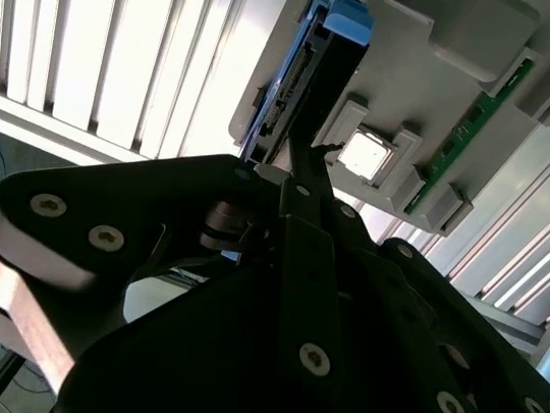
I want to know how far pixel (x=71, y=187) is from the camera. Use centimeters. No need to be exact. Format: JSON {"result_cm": 8}
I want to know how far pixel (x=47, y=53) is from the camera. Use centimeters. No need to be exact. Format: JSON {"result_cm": 31}
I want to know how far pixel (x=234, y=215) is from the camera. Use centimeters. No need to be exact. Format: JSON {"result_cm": 11}
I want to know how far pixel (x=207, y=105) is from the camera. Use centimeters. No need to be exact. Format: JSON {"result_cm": 32}
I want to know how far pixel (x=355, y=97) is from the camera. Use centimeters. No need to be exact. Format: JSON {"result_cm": 30}
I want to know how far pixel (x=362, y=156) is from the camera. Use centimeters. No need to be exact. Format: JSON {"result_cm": 31}
